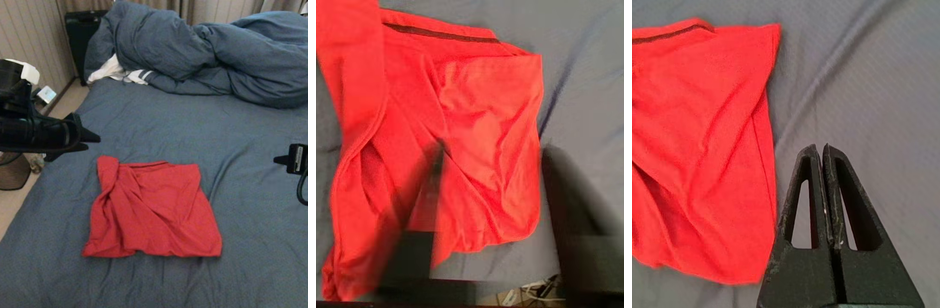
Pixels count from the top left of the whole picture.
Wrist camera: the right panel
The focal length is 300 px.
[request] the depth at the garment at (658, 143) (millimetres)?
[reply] Approximately 377 millimetres.
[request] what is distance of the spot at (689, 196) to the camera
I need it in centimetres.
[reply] Approximately 34 centimetres.
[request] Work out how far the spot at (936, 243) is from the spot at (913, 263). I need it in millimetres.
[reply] Approximately 27 millimetres.
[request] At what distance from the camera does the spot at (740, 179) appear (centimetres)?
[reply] Approximately 33 centimetres.
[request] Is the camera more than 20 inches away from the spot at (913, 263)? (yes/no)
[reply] No.
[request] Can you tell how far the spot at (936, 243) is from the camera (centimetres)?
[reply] Approximately 26 centimetres.
